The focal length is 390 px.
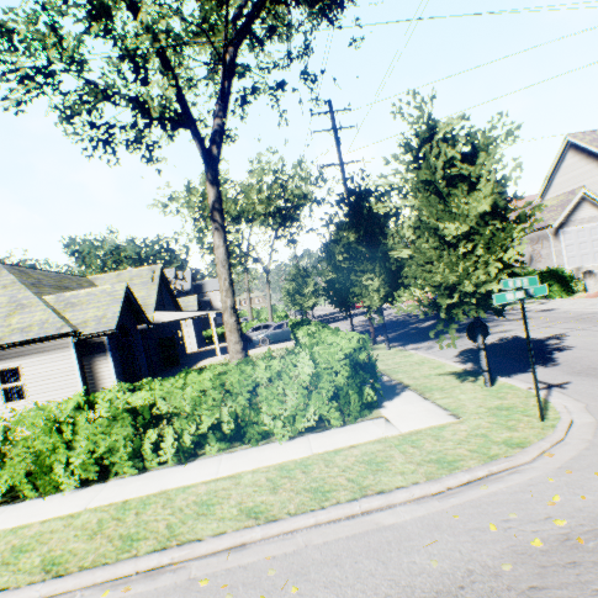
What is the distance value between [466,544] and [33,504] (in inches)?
303

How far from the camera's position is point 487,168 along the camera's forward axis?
782cm

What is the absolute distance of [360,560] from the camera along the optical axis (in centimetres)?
416

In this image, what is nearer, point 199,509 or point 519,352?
point 199,509

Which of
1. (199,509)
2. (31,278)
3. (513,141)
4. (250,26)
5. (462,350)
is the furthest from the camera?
(31,278)

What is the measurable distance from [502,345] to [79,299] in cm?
1827

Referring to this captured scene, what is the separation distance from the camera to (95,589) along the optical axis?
470cm

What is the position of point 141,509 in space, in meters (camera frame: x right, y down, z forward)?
(-2.50, 3.38, 6.33)

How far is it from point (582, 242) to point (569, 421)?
2825 centimetres

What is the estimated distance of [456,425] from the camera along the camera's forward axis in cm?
700

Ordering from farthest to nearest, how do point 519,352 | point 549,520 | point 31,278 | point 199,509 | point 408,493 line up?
point 31,278 → point 519,352 → point 199,509 → point 408,493 → point 549,520

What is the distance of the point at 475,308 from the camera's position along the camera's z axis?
8.25 meters

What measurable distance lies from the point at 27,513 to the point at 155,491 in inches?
93.4

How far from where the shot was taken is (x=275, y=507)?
18.0ft

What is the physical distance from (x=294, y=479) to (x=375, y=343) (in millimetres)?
13485

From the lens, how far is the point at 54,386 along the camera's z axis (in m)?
16.8

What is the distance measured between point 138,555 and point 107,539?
89cm

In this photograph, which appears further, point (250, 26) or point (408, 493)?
point (250, 26)

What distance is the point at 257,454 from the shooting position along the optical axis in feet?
25.3

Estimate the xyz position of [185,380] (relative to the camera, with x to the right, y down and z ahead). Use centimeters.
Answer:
(-248, 182, 882)

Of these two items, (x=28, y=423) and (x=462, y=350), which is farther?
(x=462, y=350)

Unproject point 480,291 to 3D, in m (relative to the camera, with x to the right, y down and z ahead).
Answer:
(3.91, -0.15, 8.27)

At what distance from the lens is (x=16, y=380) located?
55.9 ft
